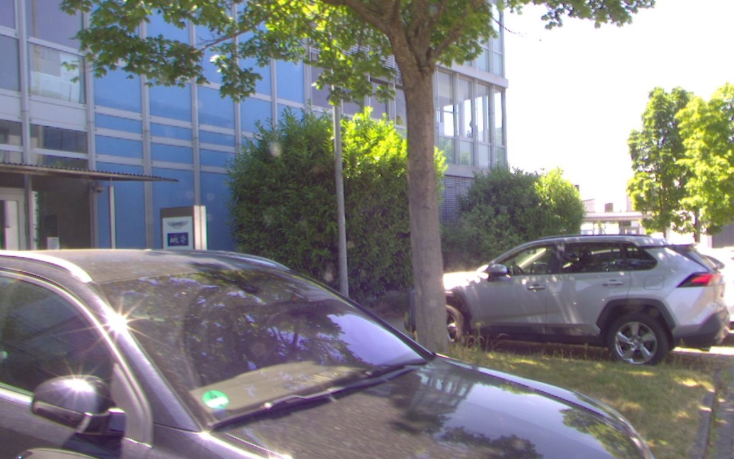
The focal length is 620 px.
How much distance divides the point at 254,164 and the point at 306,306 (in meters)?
9.97

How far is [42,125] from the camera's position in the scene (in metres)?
11.5

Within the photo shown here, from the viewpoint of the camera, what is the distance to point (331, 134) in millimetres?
11672

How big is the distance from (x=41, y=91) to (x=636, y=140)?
24.3m

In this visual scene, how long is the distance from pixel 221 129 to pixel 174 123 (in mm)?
1251

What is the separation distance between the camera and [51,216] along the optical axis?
50.6ft

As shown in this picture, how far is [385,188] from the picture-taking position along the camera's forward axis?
12.1 m

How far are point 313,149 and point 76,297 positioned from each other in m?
9.73

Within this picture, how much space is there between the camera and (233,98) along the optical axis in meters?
7.03

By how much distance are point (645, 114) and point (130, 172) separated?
78.8ft

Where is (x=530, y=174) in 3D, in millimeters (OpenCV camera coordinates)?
(5262, -1711, 19459)

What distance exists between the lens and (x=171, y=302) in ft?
7.72

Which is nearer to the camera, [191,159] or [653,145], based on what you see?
[191,159]

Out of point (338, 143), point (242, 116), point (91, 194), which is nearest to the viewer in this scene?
point (338, 143)

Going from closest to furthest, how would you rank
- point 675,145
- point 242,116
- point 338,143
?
1. point 338,143
2. point 242,116
3. point 675,145

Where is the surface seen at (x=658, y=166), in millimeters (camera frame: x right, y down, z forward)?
(12916, -2691, 26483)

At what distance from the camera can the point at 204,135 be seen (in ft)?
46.7

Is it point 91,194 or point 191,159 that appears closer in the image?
point 91,194

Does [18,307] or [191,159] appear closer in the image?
[18,307]

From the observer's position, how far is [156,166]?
43.4 ft

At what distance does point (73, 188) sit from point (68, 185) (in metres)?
0.20

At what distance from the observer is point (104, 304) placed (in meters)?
2.22

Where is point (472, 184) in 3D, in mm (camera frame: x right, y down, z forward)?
(3425, -1381, 19707)
